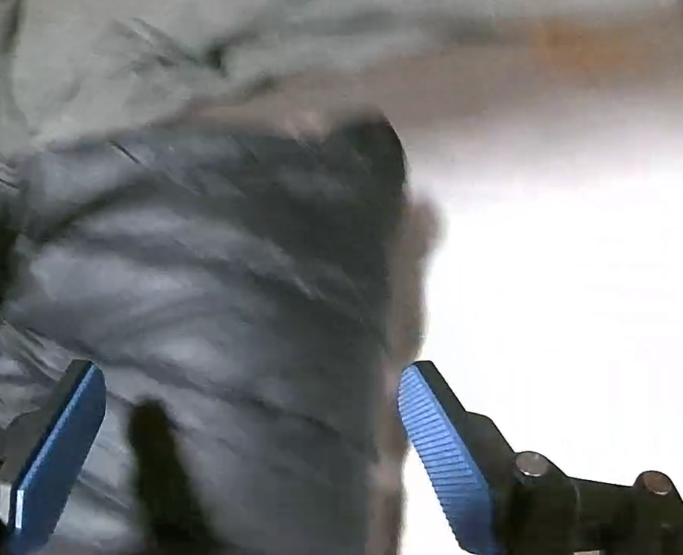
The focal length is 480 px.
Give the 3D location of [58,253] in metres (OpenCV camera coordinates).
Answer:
(-0.104, -0.007, 0.154)

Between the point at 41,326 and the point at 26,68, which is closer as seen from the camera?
the point at 41,326

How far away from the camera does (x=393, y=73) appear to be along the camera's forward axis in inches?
16.81

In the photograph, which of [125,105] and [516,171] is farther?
[125,105]

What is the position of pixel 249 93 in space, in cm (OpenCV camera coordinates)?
(-9.6, -20.0, 48.3)

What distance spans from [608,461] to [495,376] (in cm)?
6.6

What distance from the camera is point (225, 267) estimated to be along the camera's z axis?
0.489ft

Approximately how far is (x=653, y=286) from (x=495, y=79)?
0.24 metres

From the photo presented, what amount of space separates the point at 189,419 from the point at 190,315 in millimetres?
32

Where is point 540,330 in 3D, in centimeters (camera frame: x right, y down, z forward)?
(9.5, 2.6, 21.1)

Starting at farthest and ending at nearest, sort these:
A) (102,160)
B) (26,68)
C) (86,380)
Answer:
(26,68) > (102,160) > (86,380)

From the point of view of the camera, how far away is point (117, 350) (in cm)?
13.9

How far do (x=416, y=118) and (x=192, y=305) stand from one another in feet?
0.92

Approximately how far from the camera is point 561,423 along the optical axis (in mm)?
178

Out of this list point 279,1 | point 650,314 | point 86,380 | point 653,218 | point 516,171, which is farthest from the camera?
point 279,1

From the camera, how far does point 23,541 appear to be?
56 millimetres

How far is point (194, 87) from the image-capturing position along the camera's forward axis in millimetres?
482

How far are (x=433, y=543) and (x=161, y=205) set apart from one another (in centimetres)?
16.6

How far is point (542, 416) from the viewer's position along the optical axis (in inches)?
7.21

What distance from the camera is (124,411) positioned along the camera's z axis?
130 mm

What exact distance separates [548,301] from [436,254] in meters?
0.07

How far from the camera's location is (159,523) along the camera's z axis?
0.11 meters

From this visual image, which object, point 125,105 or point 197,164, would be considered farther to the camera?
point 125,105
